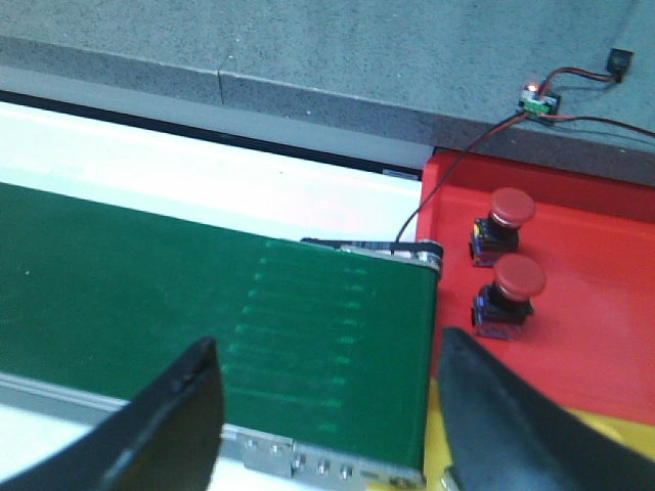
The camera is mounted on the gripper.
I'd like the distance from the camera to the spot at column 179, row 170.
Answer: 537 mm
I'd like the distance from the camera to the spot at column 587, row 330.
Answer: 435 mm
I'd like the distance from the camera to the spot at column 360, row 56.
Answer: 515 mm
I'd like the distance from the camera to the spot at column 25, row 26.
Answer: 524 mm
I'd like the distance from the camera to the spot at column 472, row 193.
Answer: 531 mm
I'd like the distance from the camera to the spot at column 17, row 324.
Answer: 340 mm
